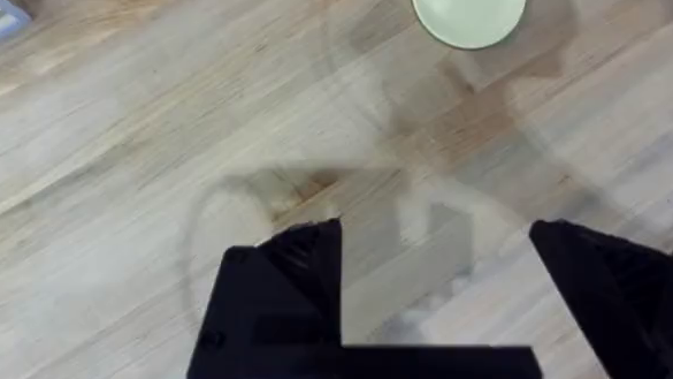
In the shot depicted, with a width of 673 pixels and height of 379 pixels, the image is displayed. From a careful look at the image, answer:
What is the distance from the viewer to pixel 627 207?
0.420m

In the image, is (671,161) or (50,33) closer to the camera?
(50,33)

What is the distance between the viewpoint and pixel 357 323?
0.396 m

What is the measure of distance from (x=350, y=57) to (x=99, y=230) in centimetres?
28.6

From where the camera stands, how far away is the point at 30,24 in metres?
0.395

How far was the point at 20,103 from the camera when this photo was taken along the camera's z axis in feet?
1.281

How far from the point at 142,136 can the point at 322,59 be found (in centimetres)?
18.5

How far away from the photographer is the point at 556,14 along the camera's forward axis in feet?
1.401

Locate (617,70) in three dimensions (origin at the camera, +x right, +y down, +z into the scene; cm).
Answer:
(28.8, -12.1, 42.8)

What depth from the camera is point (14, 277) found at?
38.0 centimetres

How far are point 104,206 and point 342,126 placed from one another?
0.234 m

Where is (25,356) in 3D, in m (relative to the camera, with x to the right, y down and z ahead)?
(-0.279, 0.150, 0.376)

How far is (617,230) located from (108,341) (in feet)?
1.645

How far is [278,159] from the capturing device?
402 mm

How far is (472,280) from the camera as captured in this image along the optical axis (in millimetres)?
406

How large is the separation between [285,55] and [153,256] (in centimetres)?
22.6

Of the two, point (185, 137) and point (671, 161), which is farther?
point (671, 161)

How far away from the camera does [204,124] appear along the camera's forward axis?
1.310ft

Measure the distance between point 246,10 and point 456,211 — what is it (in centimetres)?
28.0

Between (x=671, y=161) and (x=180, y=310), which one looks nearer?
(x=180, y=310)

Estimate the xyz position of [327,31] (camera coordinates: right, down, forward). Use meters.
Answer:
(-0.009, -0.153, 0.412)
